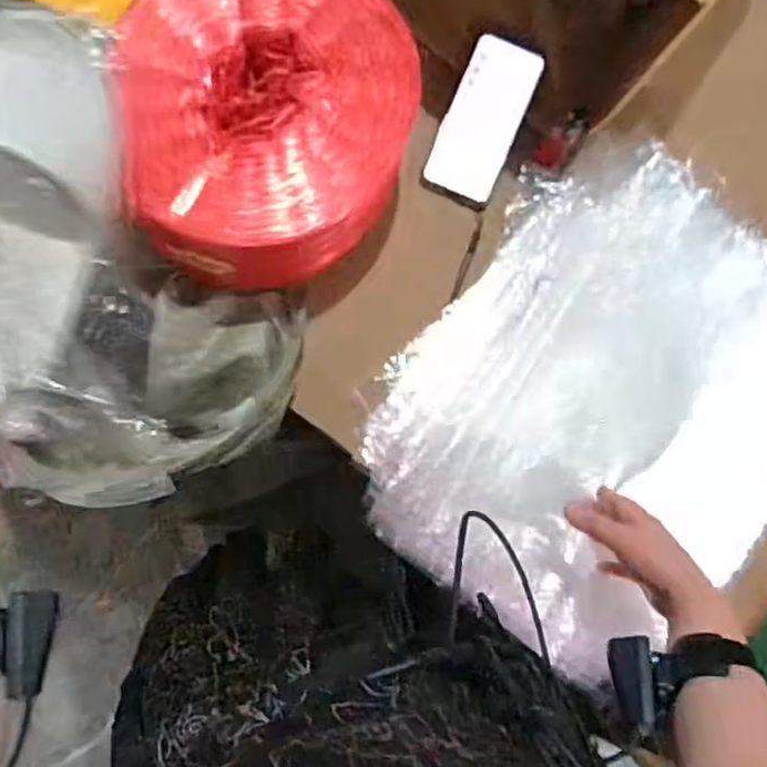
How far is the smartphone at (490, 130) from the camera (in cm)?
73.0
